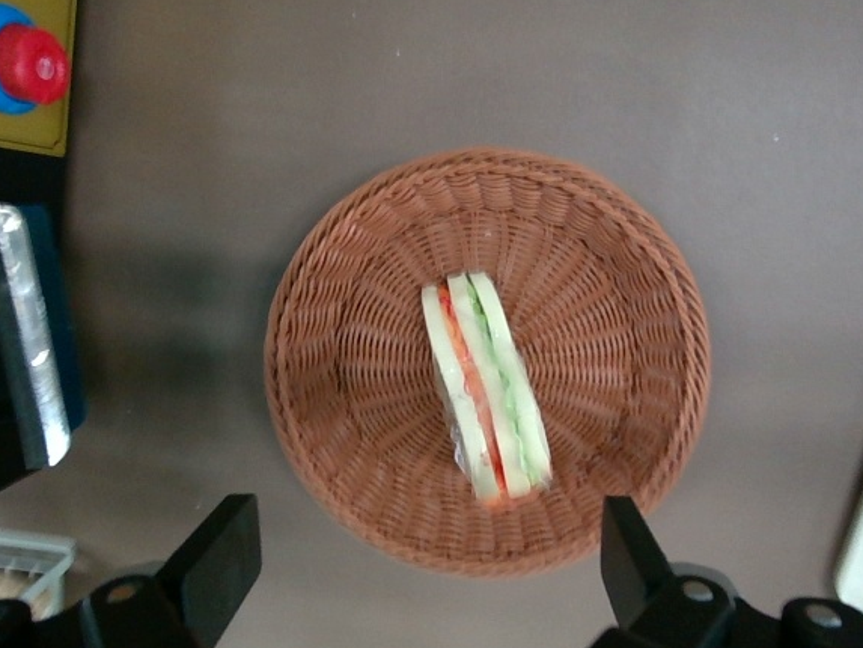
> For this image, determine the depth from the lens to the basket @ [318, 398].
16.4 inches
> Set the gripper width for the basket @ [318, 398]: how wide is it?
11.4 inches
